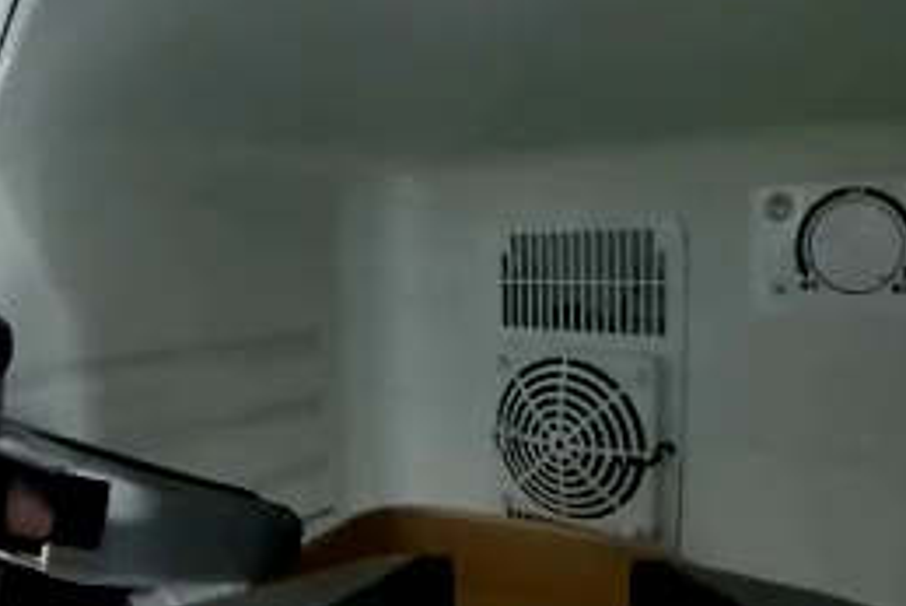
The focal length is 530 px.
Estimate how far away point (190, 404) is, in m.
0.256
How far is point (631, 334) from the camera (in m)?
0.236
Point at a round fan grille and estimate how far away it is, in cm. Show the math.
Pixel: (568, 425)
Opposite edges: (534, 362), (609, 512)
Size in pixels = √((609 - 534)² + (512 - 362)²) = 168 px
Real size ≈ 8.0 cm
Distance = focal length × real size / size in pixels = 530 × 8.0 / 168 = 25.2 cm
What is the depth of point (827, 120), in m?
0.175
